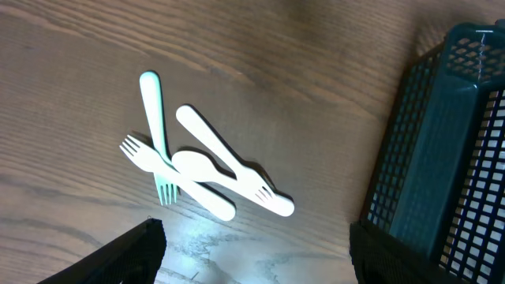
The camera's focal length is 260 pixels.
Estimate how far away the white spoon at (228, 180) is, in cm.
31.7
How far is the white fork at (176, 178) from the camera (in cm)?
31.5
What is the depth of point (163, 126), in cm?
31.5
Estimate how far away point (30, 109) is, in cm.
30.9
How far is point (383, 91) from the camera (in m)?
0.326
